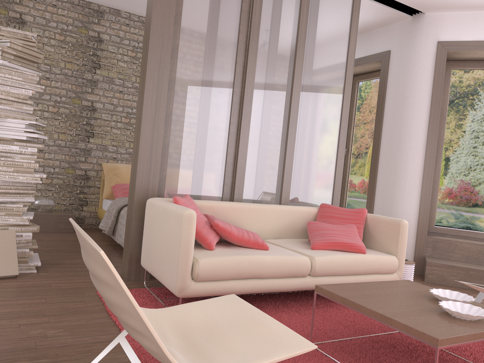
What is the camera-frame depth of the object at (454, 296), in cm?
249.9
